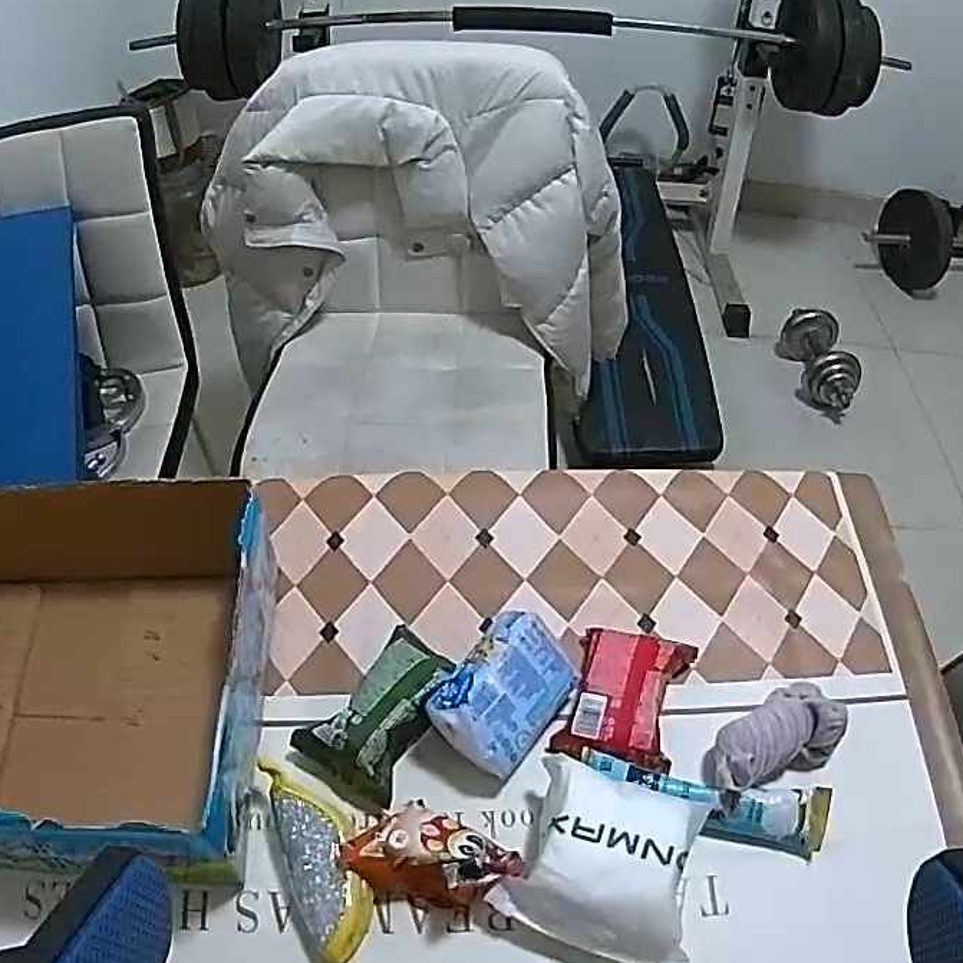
Input: The white pouch stays where it is. Does the cardboard box near (x=39, y=670) need to move up or down in the image to get there?
Output: down
Input: If the blue packet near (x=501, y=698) were picked up and set down at the cardboard box near (x=39, y=670), which way would it have moved across the image: left or right?
Output: left
Input: The cardboard box near (x=39, y=670) is where the white pouch has to end up. Which way does it move, left or right?
Output: left
Input: is the blue packet more than 5.6 centimetres across
Output: Yes
